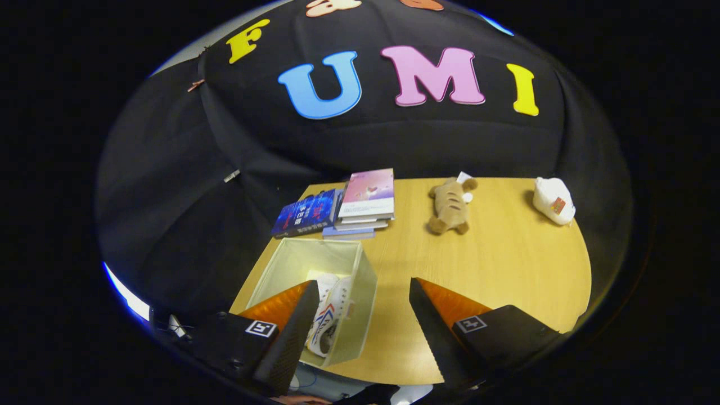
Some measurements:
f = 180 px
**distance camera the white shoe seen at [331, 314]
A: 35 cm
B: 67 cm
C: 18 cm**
A

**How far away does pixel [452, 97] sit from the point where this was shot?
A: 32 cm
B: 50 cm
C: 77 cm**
B

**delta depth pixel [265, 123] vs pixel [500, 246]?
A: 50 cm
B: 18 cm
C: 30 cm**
C

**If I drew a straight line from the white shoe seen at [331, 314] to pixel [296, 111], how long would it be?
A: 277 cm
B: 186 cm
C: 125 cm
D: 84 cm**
D

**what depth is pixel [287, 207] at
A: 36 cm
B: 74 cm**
B

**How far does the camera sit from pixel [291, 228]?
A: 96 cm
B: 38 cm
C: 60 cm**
C

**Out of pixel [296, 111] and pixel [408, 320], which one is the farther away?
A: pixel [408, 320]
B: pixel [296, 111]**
B

